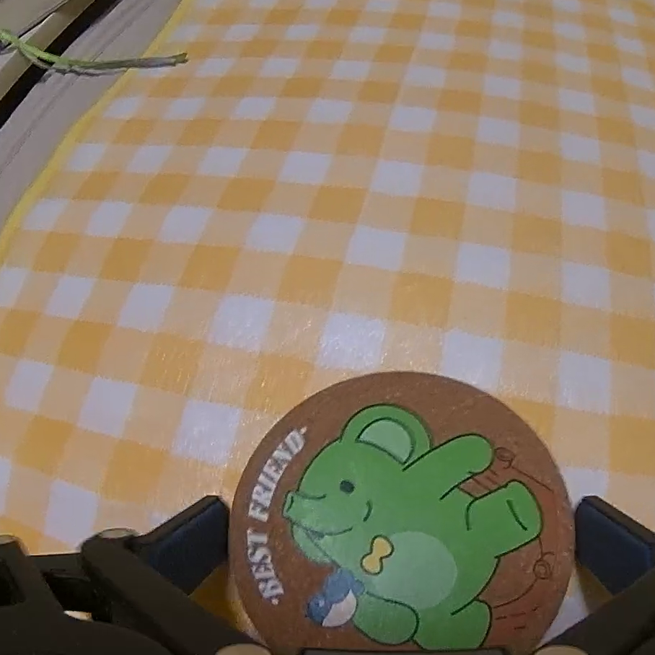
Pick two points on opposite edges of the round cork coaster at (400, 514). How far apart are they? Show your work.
Physical span ≈ 7.6 cm
Edge pixels: (231, 509), (573, 513)
Span in pixels = √((573 - 231)² + (513 - 509)²) = 342 px
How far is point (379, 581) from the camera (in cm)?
10.2
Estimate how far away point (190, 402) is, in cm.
15.3
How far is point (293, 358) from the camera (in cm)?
16.1
